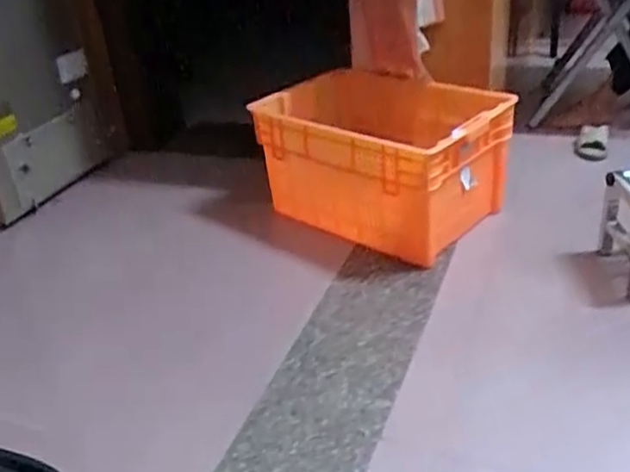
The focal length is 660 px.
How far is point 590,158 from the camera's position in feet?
7.03

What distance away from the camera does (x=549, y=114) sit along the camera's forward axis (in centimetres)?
244.0

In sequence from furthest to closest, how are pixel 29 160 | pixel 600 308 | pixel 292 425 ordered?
pixel 29 160
pixel 600 308
pixel 292 425

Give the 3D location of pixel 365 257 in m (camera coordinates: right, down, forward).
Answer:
(0.134, 0.055, 1.745)

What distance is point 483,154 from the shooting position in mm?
1618

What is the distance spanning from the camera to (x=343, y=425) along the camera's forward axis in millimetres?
1184

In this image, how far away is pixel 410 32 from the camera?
6.398 feet

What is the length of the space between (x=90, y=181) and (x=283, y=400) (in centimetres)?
130.3

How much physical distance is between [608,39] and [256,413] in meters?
1.81

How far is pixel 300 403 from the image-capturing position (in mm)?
1243

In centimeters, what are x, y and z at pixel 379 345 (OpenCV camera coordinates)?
(13.2, 22.4, 135.5)

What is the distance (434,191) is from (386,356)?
0.44 m

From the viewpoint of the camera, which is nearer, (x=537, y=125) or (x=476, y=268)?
(x=476, y=268)

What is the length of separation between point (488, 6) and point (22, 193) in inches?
60.44

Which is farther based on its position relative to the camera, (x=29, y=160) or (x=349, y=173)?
(x=29, y=160)

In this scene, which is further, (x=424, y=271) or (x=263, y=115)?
(x=263, y=115)

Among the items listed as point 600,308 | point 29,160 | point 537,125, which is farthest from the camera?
point 537,125

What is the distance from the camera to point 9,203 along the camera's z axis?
7.042ft

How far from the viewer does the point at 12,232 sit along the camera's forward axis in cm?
199.1

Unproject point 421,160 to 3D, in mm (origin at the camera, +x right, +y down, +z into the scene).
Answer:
(232, -164, 1442)

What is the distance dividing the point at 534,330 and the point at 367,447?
49.5cm

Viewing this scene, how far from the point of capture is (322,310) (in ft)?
4.91

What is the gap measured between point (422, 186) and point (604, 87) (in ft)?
4.18
